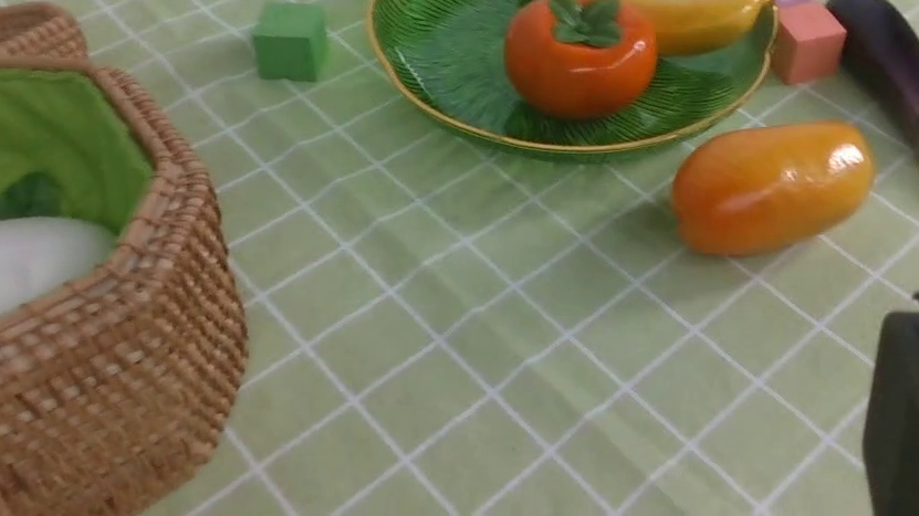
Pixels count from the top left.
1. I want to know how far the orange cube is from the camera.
57.5 centimeters
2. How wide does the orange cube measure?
3.9 centimeters
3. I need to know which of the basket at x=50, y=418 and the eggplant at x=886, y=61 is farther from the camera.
the eggplant
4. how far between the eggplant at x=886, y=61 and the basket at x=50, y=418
44.8 centimeters
